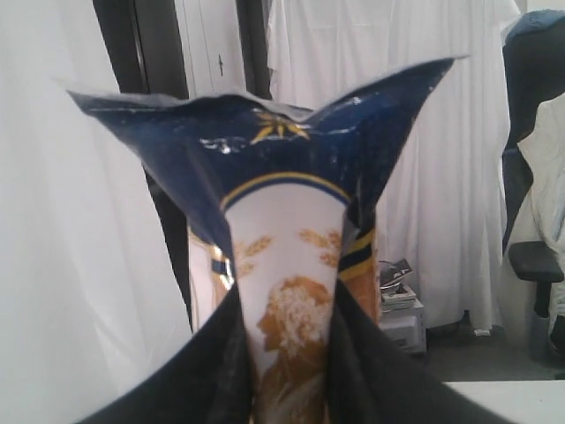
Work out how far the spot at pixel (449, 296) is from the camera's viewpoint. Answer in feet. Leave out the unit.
6.9
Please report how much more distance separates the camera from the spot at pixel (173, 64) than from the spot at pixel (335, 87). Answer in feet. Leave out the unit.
1.2
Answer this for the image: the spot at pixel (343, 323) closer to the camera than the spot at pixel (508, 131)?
Yes.
